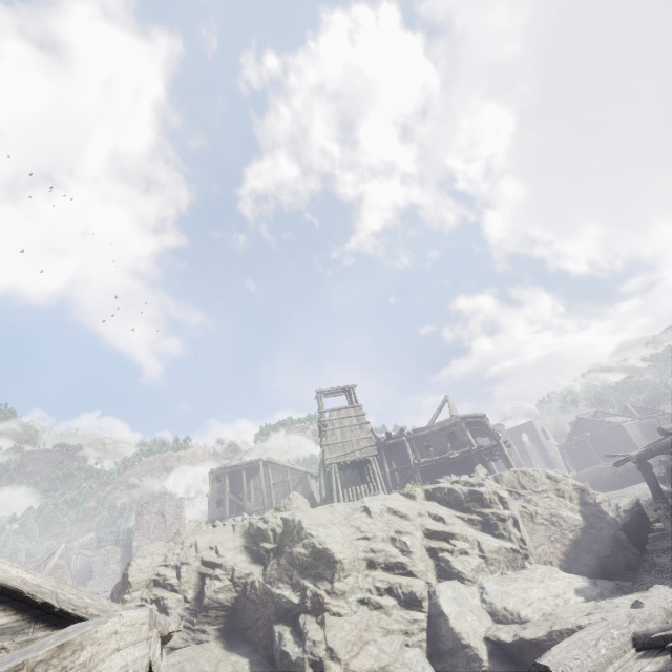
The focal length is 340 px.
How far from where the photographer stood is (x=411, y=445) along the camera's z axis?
30.7 meters

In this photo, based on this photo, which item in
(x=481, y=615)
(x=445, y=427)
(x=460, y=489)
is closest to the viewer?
(x=481, y=615)

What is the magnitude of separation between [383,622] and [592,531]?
39.9 ft

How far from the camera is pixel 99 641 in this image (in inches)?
152

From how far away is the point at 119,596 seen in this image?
13.8 meters

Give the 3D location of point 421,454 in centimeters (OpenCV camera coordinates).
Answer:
(713, 984, 2798)

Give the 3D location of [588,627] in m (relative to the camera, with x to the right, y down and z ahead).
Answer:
(4.25, 4.91, 5.66)

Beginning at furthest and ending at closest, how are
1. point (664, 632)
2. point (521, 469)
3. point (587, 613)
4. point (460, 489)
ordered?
point (521, 469) > point (460, 489) > point (587, 613) > point (664, 632)

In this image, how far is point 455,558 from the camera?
1356 centimetres

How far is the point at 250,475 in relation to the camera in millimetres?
42375

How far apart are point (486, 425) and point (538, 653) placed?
21076 mm

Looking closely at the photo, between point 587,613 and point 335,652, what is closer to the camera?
point 587,613

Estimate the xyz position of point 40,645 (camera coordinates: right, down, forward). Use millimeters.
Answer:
(-2756, 2883, 3133)

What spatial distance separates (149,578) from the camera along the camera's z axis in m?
13.9

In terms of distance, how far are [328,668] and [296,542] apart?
407 cm

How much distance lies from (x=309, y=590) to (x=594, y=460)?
55090mm

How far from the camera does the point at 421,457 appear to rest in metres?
29.9

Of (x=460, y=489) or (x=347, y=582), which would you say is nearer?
(x=347, y=582)

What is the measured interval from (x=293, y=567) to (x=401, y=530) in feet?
14.7

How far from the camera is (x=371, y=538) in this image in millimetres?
13609

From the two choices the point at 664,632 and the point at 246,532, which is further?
the point at 246,532

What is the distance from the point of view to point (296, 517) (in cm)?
1416

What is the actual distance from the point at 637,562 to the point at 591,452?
1621 inches
